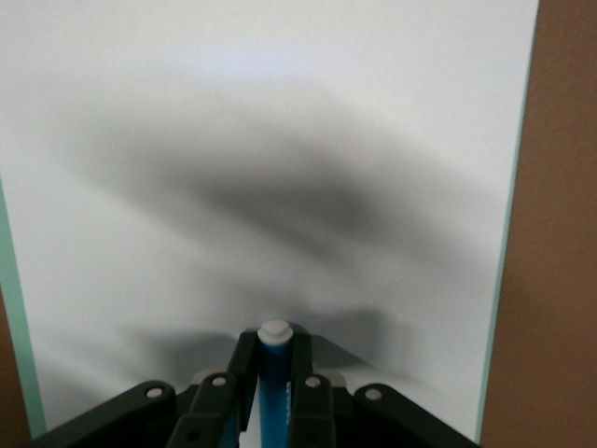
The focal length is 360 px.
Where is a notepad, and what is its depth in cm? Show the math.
Pixel: (281, 141)
Edge pixels: (8, 219), (505, 219)
Size in pixels = 505 − 8 = 497 px
Actual size ≈ 21.1 cm
Depth = focal length × actual size / size in pixels = 360 × 21.1 / 497 = 15.3 cm
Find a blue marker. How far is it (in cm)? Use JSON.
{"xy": [273, 387], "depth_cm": 15.6}
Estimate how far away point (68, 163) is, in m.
0.15
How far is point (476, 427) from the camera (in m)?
0.17
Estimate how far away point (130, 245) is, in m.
0.16
